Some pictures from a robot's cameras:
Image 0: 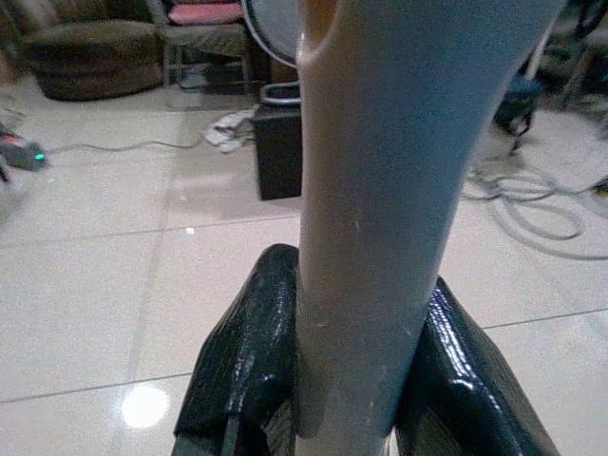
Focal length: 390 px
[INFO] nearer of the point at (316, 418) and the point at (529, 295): the point at (316, 418)
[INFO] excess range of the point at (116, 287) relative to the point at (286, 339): 913 mm
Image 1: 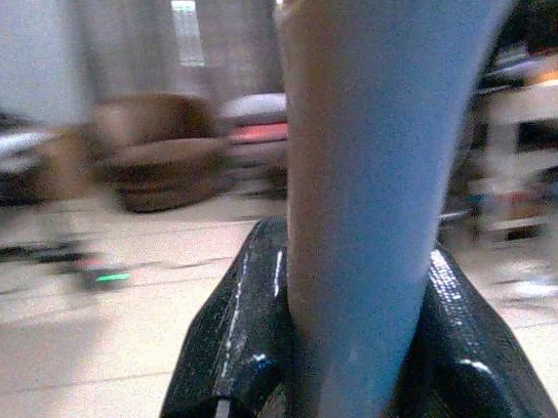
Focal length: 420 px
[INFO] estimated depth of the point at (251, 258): 72 mm
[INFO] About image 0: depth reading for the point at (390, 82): 63 mm
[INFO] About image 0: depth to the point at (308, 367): 61 mm
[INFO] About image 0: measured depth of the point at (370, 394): 64 mm
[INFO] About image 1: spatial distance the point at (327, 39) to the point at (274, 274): 36 mm
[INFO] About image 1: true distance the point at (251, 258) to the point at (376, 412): 32 mm
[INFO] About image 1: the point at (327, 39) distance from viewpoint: 56 mm
